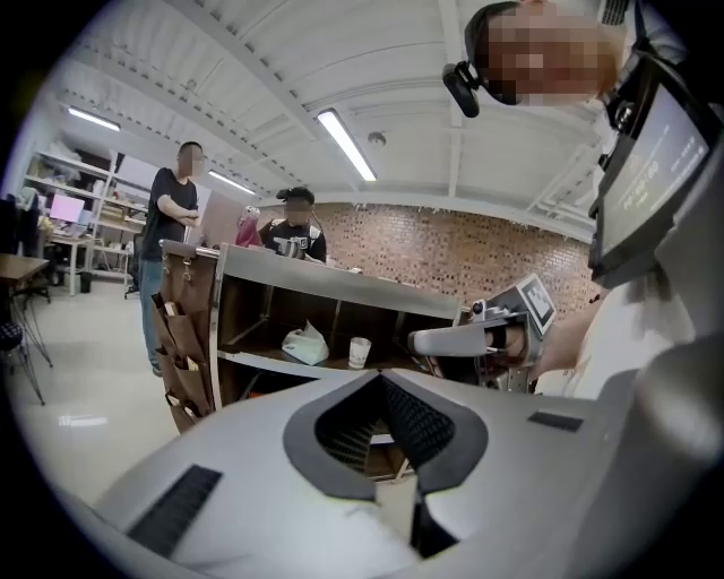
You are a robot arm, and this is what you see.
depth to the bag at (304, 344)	48.0 cm
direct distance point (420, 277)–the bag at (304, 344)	193.4 cm
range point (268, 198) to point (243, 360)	360.0 cm
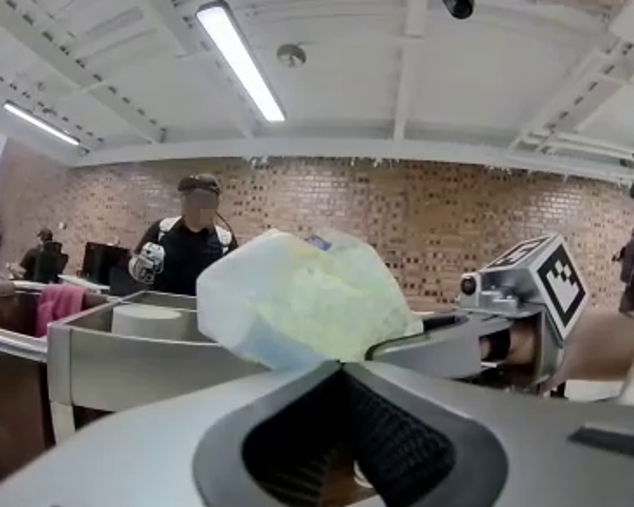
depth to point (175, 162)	238.2 cm
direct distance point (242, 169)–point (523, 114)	253.3 cm
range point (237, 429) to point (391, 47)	192.9 cm
